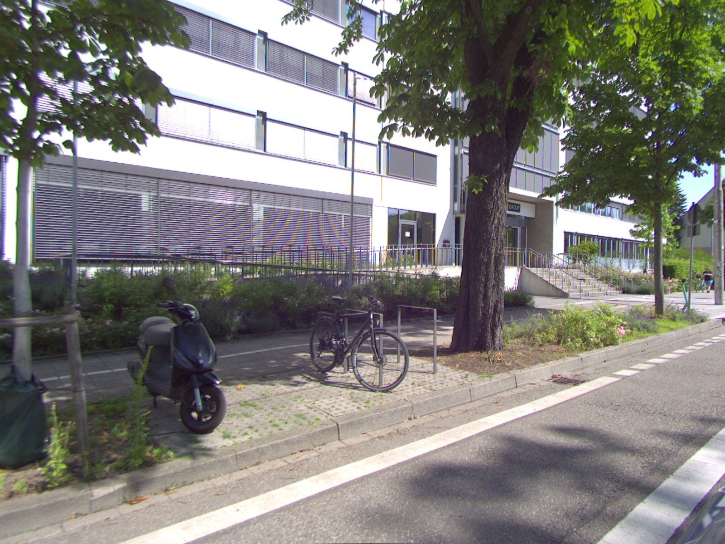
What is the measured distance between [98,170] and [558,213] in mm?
28082

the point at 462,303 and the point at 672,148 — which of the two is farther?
the point at 672,148

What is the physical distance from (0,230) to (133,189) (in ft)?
12.3

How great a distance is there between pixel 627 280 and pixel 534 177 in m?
8.68

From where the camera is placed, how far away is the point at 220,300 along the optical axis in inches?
361

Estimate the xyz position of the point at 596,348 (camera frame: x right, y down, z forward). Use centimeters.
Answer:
(418, 131, 797)

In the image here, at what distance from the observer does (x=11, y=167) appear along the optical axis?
13.0 meters

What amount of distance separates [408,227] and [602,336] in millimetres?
19824

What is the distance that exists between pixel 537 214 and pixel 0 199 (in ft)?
85.7

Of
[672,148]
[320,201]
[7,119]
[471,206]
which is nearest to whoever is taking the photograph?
[7,119]

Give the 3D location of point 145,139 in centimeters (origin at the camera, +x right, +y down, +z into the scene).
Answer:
(-247, -145, 516)

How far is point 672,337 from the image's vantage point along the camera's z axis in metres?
10.1

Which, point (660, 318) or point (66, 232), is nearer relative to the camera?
point (660, 318)

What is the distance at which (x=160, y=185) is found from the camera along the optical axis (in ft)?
50.3

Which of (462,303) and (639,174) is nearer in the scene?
(462,303)

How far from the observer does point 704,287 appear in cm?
2654

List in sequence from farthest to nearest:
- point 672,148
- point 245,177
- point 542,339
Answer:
point 245,177, point 672,148, point 542,339

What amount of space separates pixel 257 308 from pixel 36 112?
6080mm

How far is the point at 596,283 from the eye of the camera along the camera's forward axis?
920 inches

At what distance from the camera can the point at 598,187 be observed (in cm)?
1246

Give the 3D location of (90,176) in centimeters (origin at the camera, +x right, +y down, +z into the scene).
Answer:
(-844, -286, 1409)

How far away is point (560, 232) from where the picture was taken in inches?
1297

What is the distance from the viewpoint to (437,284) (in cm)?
1356
